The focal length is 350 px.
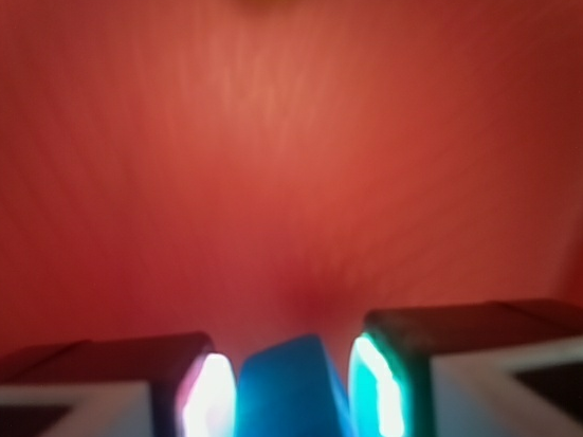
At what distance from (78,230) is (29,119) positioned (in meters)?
0.04

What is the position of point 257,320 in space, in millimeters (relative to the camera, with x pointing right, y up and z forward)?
(-13, -39, 134)

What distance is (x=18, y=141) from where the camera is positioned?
4.41 inches

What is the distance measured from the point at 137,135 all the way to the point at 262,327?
0.08m

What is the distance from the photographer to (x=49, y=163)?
4.53 inches

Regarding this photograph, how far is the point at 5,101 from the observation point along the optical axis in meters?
0.11

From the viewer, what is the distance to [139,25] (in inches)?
4.44

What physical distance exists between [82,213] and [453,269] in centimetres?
14.7

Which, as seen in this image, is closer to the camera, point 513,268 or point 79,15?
point 79,15

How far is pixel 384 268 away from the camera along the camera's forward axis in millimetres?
141

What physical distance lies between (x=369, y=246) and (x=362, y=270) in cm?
1.0

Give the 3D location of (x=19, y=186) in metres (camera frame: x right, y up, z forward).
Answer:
(-0.093, 0.011, 0.114)

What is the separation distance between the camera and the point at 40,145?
0.11 meters

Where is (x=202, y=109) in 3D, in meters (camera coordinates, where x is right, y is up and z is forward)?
(-0.031, 0.038, 0.121)

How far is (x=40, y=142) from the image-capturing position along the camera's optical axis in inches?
4.47

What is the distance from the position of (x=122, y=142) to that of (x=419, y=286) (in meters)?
0.13

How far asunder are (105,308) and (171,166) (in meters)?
0.06

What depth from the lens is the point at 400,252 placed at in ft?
0.46

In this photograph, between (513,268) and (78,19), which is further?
(513,268)

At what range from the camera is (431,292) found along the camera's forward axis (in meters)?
0.15

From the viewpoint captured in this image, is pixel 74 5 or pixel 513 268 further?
pixel 513 268
